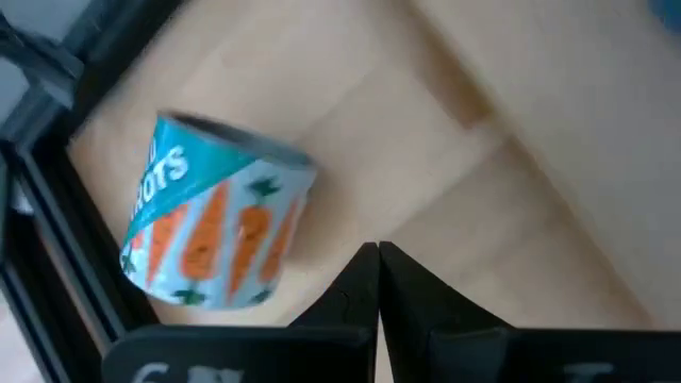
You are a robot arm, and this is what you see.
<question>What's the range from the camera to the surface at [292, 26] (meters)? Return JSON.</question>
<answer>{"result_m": 0.168}</answer>
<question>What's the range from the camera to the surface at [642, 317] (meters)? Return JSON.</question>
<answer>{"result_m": 0.127}</answer>
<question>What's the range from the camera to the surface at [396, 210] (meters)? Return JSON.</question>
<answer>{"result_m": 0.155}</answer>
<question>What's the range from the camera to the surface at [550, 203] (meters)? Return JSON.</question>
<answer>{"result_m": 0.136}</answer>
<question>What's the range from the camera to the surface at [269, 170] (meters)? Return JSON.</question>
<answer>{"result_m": 0.122}</answer>
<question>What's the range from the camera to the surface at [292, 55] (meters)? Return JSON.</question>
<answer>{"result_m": 0.169}</answer>
